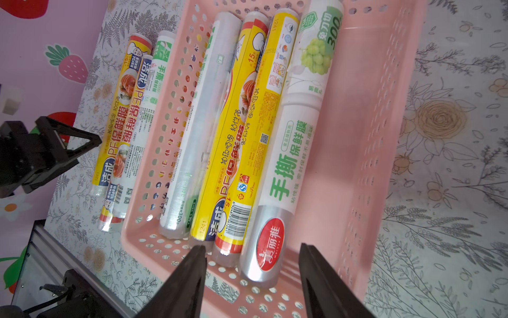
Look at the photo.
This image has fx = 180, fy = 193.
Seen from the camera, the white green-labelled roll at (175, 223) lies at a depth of 244 mm.
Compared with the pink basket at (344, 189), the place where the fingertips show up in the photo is lower.
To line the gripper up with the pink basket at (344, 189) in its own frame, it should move 107 mm to the right and 36 mm down.
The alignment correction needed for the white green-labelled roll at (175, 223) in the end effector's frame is 104 mm to the left and 98 mm down.
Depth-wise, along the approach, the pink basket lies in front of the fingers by 107 mm.
